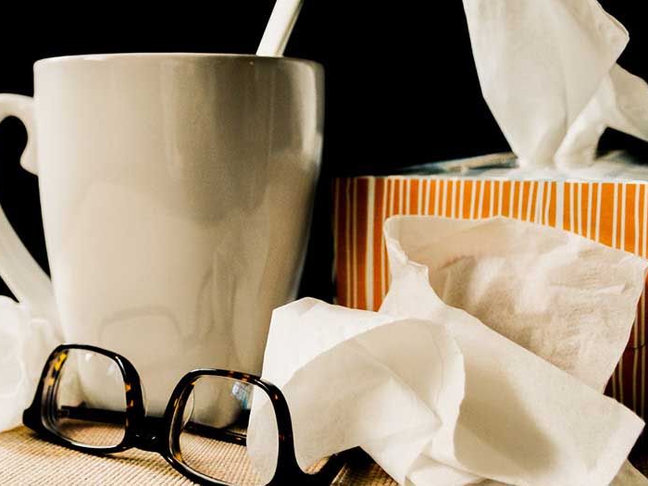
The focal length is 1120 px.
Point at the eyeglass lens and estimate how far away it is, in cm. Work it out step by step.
Location: (88, 400)
Edges: (78, 350), (96, 446)
Apparent size = √((96 − 78)² + (446 − 350)²) = 98 px
Actual size ≈ 3.4 cm
Depth = focal length × actual size ÷ apparent size = 1120 × 3.4 ÷ 98 = 38.9 cm
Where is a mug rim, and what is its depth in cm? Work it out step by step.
Location: (168, 56)
Edges: (38, 59), (319, 63)
Apparent size = √((319 − 38)² + (63 − 59)²) = 281 px
Actual size ≈ 8.8 cm
Depth = focal length × actual size ÷ apparent size = 1120 × 8.8 ÷ 281 = 35.1 cm
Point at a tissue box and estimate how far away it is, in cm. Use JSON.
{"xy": [536, 199], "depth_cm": 34.6}
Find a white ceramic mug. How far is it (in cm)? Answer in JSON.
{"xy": [158, 200], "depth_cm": 35.7}
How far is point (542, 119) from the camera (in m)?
0.369
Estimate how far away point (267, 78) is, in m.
0.355
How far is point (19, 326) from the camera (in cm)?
40.5
